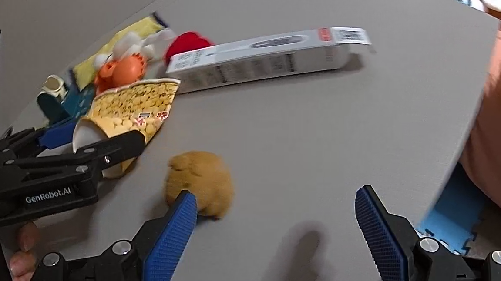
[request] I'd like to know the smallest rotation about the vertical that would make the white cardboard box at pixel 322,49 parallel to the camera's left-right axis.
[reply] ~2°.
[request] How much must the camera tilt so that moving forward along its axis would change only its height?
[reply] ~38°.
